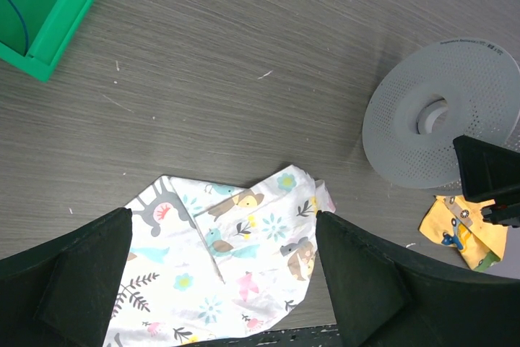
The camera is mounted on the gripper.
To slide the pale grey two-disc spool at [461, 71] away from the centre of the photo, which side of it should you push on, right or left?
Left
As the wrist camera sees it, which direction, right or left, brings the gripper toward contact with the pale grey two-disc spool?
Right
